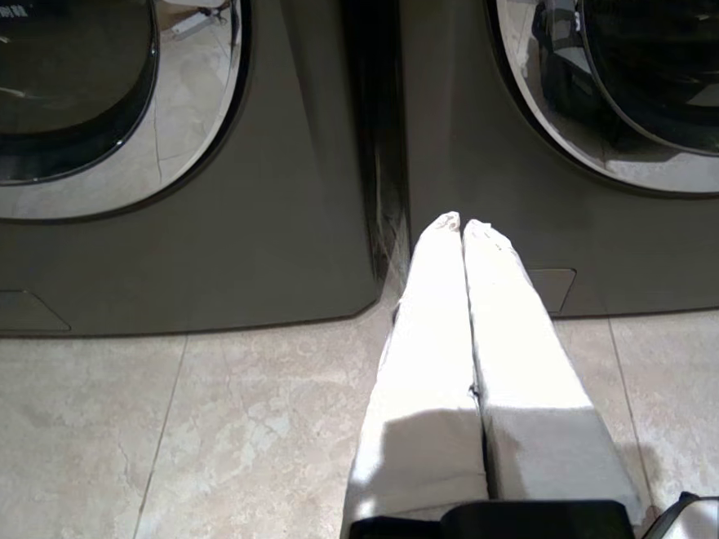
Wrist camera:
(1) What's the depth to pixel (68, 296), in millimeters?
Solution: 778 mm
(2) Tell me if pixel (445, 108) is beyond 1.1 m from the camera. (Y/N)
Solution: N
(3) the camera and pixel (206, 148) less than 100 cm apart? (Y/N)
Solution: Y
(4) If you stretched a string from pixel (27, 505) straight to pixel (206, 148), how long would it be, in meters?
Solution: 0.562 m
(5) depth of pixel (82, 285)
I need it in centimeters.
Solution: 75.4 cm
